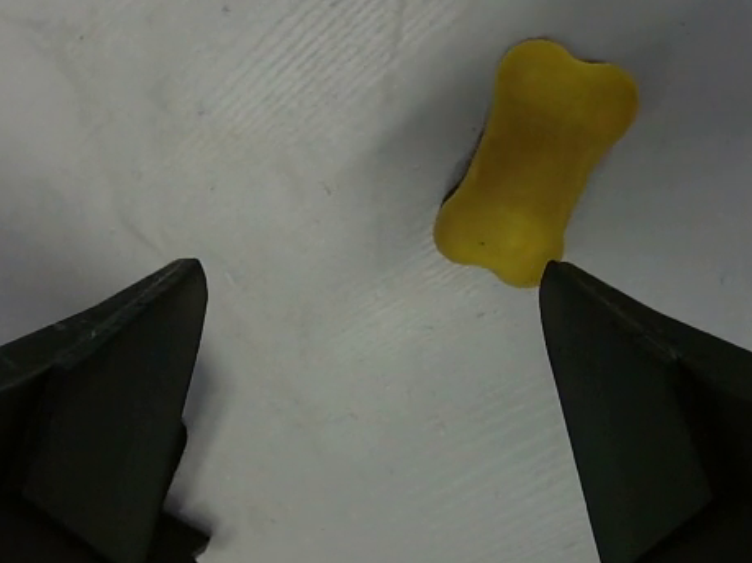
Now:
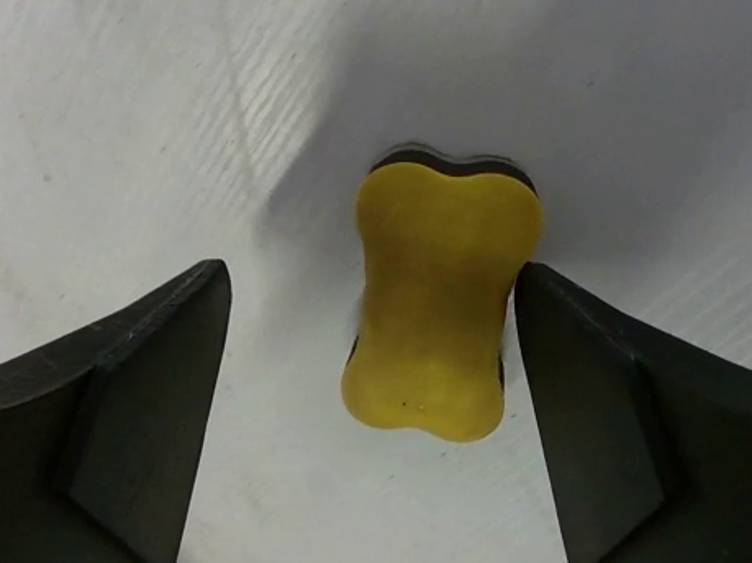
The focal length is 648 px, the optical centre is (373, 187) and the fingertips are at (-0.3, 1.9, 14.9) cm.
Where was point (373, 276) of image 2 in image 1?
[492, 129]
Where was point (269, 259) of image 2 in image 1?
[391, 113]
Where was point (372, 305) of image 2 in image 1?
[484, 153]
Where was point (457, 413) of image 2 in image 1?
[522, 260]
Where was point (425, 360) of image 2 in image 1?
[510, 210]
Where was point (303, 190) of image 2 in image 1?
[438, 62]
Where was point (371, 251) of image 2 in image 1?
[496, 106]
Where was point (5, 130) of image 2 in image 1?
out of view
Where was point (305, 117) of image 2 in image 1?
[458, 1]
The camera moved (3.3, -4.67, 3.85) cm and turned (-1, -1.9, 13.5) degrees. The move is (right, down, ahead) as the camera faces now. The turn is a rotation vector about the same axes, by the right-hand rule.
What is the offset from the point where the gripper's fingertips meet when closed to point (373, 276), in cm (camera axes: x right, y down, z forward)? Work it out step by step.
Match in image 1: (492, 129)
Lens distortion: small
With the camera's turn undone = (492, 129) rotated by (1, 1.9, -13.5) degrees = (496, 88)
Disparity in y = 88 - 276 = -188 px
Pixels from centre = 88 - 187 = -99 px
Depth = (focal length * move down - pixels from centre * move ahead) / disparity = (648 * (-4.67) - (-99) * 3.85) / (-188) = (-3026.16 - (-381.15)) / (-188) = -2645.01 / (-188) = 14.1 cm
Right of the camera = (x - centre x) * depth / focal length = (373 - 373) * 14.1 / 648 = 0.0 cm
Down from the camera = (y - centre y) * depth / focal length = (276 - 187) * 14.1 / 648 = 1.9 cm
From the fingertips = (right, down, depth) - fingertips = (0.0, 1.9, 14.1) - (-0.3, 1.9, 14.9) = (0.3, 0.0, -0.8) cm
Between the fingers? yes
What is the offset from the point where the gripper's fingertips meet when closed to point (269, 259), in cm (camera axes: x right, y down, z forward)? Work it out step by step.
Match in image 1: (391, 113)
Lens distortion: small
With the camera's turn undone = (391, 113) rotated by (1, 1.9, -13.5) degrees = (393, 97)
Disparity in y = 97 - 259 = -162 px
Pixels from centre = 97 - 187 = -90 px
Depth = (focal length * move down - pixels from centre * move ahead) / disparity = (648 * (-4.67) - (-90) * 3.85) / (-162) = (-3026.16 - (-346.5)) / (-162) = -2679.66 / (-162) = 16.5 cm
Right of the camera = (x - centre x) * depth / focal length = (269 - 373) * 16.5 / 648 = -2.6 cm
Down from the camera = (y - centre y) * depth / focal length = (259 - 187) * 16.5 / 648 = 1.8 cm
From the fingertips = (right, down, depth) - fingertips = (-2.6, 1.8, 16.5) - (-0.3, 1.9, 14.9) = (-2.3, -0.1, 1.6) cm
Between the fingers? maybe
